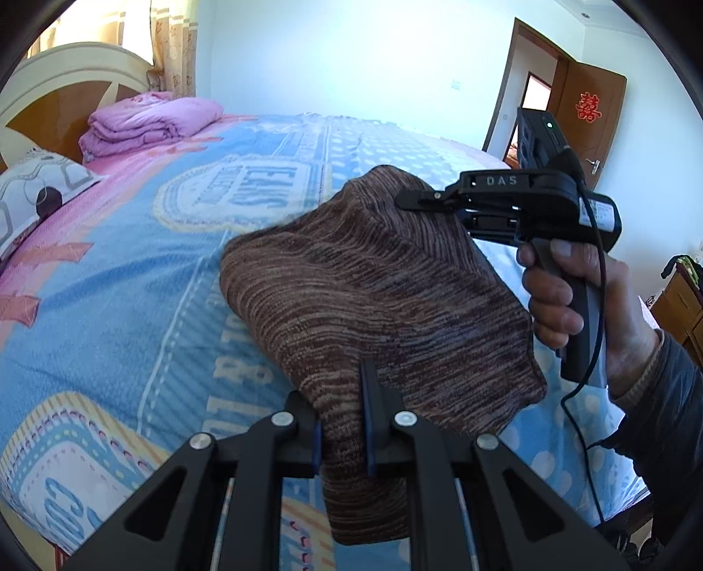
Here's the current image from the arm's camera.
the surface at [331, 388] distance to camera: 4 inches.
lens-to-blue dotted bed at [132, 263] distance: 9 inches.
Distance (the blue dotted bed at [132, 263], the surface at [331, 388]): 11 inches.
Euclidean distance the folded pink quilt at [149, 125] to the surface at [550, 413]: 46 inches.
depth reading for the surface at [465, 282]: 7 inches.
extra depth of the folded pink quilt at [149, 125] over the surface at [240, 361]: 15 inches.
less depth (the surface at [385, 346] vs the surface at [550, 413]): The surface at [385, 346].
